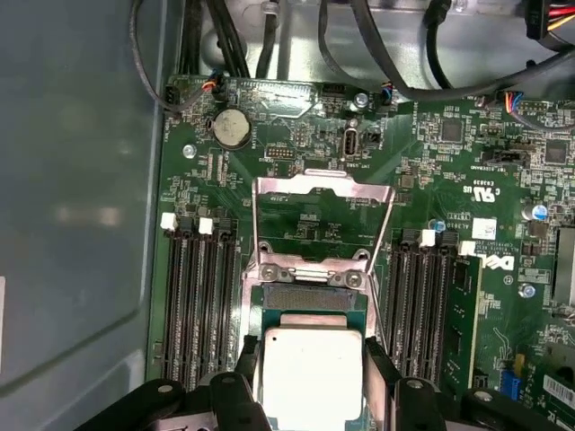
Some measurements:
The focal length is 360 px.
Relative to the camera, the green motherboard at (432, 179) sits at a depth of 20.0 centimetres.
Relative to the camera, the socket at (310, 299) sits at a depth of 16.0 centimetres.
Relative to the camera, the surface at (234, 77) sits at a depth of 20.3 centimetres.
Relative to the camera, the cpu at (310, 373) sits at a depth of 14.6 centimetres.
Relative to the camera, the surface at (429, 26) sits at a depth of 20.5 centimetres.
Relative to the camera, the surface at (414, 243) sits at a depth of 19.1 centimetres.
